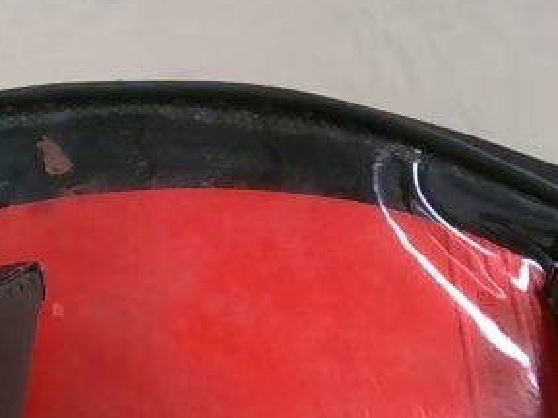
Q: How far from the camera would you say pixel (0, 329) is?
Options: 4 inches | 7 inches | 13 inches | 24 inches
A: 4 inches
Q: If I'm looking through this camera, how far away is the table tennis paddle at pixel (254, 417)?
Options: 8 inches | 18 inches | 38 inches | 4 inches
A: 4 inches
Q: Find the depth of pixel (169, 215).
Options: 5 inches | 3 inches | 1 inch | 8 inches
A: 5 inches
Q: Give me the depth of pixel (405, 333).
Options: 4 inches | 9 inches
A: 4 inches
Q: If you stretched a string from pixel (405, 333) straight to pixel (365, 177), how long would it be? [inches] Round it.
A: 1 inch
